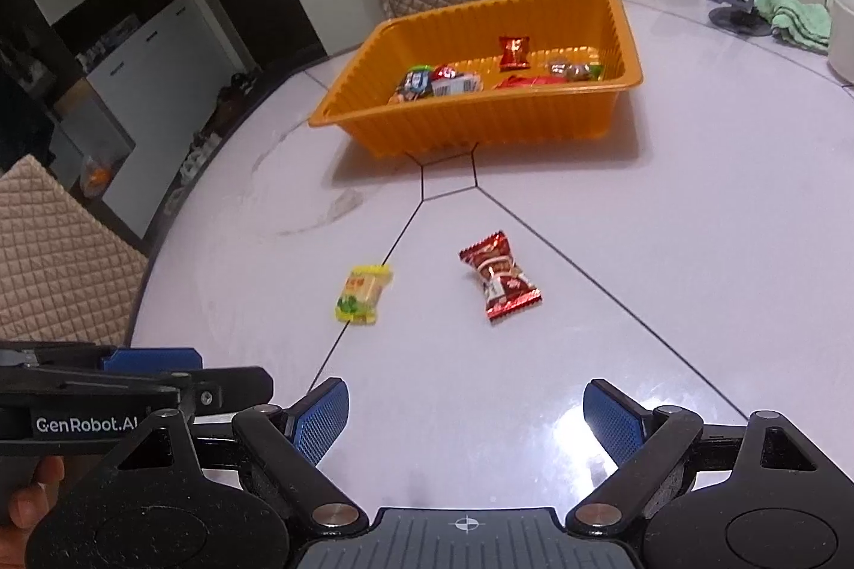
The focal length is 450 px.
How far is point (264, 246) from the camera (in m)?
0.384
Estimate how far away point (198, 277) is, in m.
0.391
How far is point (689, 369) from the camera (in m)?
0.223
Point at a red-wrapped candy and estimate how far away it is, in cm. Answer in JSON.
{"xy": [508, 289], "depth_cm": 27.1}
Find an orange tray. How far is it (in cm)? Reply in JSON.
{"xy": [579, 24], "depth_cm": 41.2}
